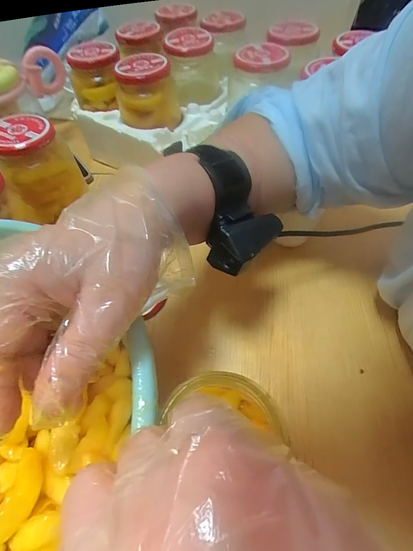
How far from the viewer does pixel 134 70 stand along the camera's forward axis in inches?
14.11

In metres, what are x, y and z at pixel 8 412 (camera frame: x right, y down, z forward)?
(-0.092, 0.064, 0.137)

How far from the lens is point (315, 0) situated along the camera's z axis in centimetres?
44.4

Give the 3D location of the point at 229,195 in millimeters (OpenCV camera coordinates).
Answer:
(17, -60, 219)

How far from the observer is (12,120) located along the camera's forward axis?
32.6 centimetres

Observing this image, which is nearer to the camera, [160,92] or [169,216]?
[169,216]

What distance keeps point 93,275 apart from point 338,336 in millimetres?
255

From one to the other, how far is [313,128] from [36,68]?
44.5 cm

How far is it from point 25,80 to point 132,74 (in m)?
0.22

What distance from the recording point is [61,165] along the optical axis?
0.35 metres

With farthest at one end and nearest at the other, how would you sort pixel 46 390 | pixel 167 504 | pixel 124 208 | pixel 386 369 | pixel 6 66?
pixel 6 66 > pixel 386 369 > pixel 124 208 > pixel 46 390 > pixel 167 504

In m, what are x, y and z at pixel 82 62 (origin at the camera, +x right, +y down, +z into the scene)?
(-0.168, -0.289, 0.398)

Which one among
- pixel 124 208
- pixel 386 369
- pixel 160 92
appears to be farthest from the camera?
pixel 160 92

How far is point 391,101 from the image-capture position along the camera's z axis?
0.19 meters

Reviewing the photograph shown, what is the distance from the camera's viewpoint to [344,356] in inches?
11.29

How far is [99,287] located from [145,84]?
32.6 cm

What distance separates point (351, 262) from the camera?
35.8 cm

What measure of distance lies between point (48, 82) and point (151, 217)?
1.722 ft

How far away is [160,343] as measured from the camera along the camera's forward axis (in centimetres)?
29.3

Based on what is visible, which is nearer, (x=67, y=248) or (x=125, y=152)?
(x=67, y=248)

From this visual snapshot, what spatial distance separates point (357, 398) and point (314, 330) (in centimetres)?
7.1

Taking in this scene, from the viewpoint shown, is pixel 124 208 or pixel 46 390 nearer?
pixel 46 390

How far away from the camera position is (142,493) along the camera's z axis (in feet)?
0.28
